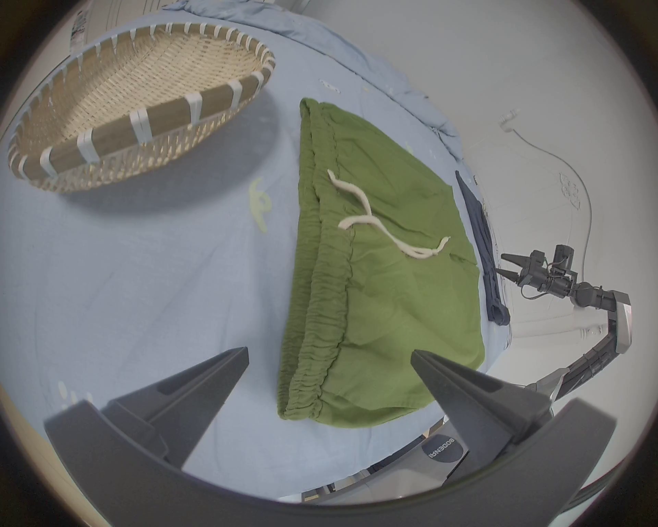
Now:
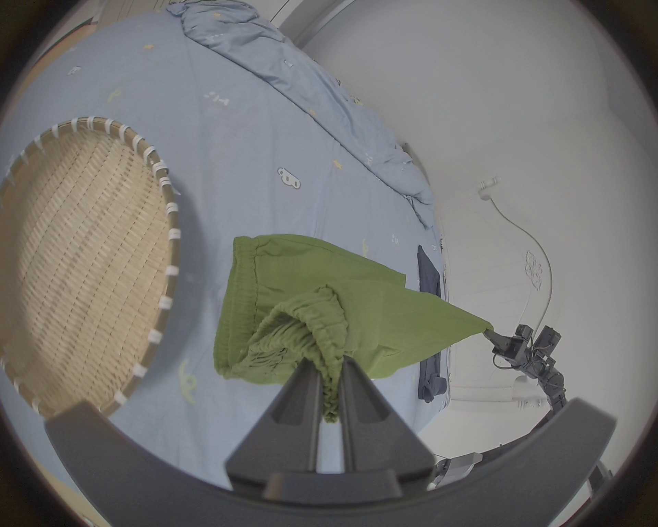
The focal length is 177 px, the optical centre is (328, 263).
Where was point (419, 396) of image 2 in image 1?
[489, 317]
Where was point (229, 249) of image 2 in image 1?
[296, 109]
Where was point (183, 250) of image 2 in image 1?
[256, 104]
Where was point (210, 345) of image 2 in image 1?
[287, 170]
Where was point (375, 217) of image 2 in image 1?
[410, 131]
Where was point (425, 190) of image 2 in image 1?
[448, 122]
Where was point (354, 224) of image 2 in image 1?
[394, 129]
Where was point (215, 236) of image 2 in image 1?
[282, 101]
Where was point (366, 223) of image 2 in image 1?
[404, 132]
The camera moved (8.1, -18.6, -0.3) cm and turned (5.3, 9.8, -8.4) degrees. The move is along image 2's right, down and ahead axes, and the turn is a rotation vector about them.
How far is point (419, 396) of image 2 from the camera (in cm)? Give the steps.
Match in image 1: (489, 317)
Lens distortion: too large to triangulate
Estimated depth ≈ 49.3 cm
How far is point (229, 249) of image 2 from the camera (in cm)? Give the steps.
Match in image 1: (296, 109)
Lens distortion: too large to triangulate
Estimated depth ≈ 21.7 cm
